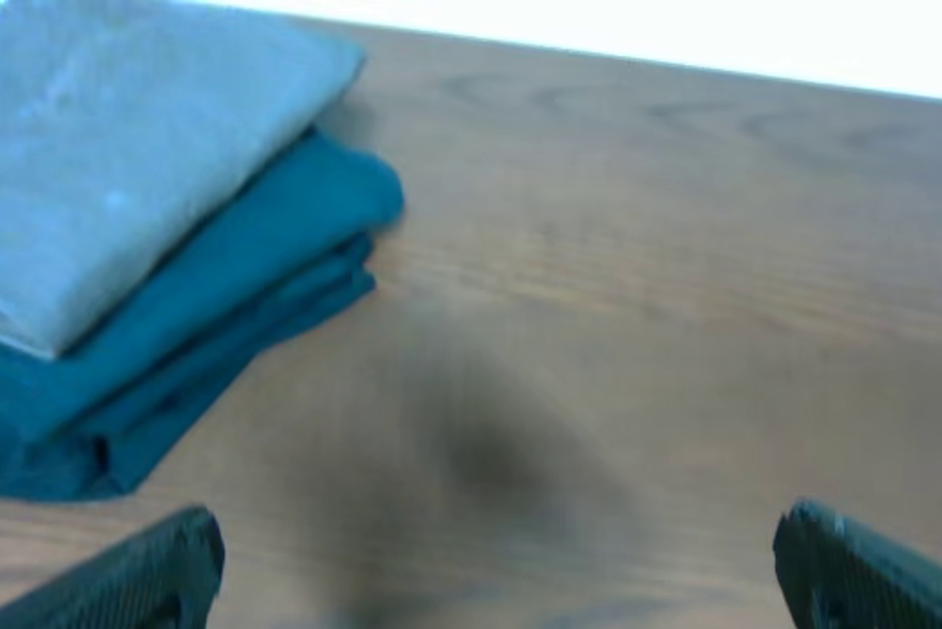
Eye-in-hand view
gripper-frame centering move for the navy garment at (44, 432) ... 206 millimeters to the left, 86 millimeters down.
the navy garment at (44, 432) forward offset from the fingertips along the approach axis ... 145 millimeters.
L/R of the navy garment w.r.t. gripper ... Left.
